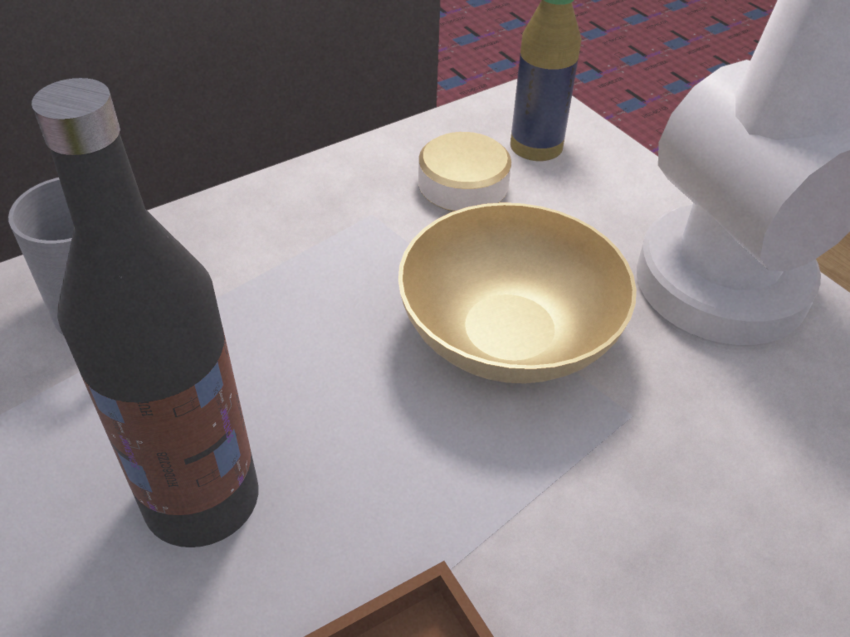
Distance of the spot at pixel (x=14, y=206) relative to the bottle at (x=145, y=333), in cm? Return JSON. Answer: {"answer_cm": 27.5}
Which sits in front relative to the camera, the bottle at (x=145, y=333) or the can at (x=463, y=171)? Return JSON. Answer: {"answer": "bottle"}
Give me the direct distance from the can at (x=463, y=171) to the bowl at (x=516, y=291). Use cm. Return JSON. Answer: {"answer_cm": 13.2}
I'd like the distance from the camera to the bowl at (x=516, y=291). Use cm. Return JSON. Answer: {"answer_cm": 68.8}
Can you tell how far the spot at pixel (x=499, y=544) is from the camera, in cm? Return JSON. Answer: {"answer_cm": 53.7}
